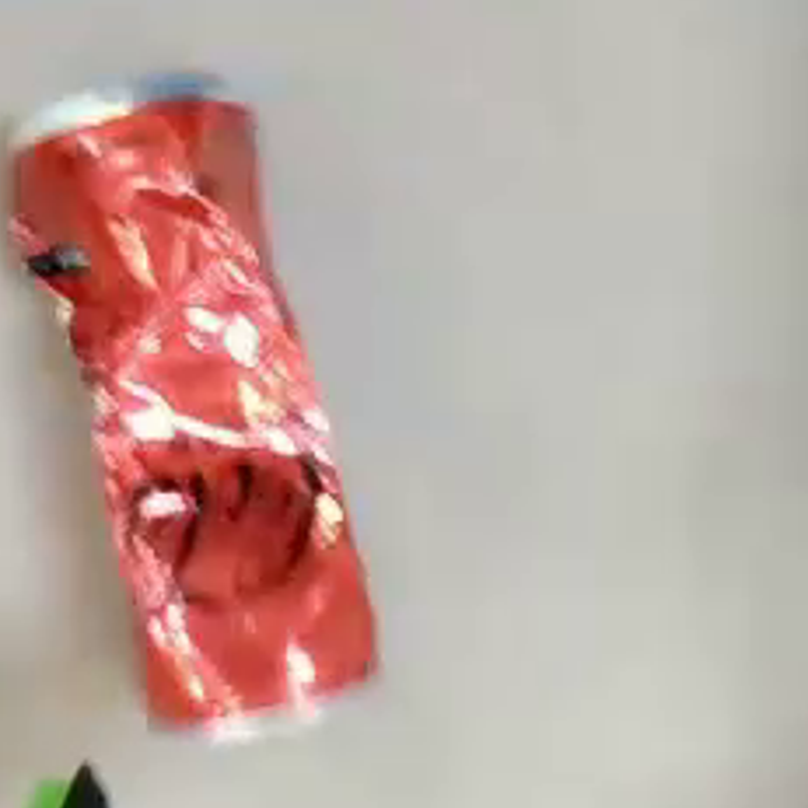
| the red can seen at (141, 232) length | 12 cm |
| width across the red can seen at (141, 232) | 4 cm |
